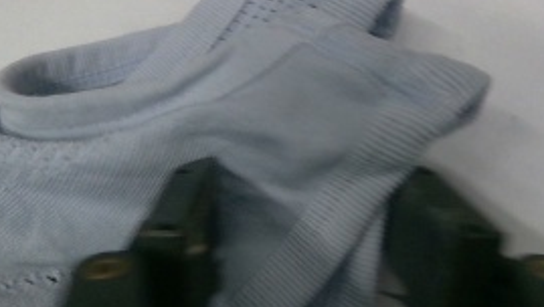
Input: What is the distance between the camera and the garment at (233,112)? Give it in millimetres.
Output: 95 millimetres
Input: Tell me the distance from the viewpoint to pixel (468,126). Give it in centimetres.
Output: 12.6 centimetres
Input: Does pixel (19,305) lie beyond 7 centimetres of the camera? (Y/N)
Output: Y
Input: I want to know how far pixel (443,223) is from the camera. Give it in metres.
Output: 0.075 metres
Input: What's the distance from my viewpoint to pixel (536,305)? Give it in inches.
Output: 2.4 inches
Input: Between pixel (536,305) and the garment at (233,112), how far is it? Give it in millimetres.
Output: 64 millimetres
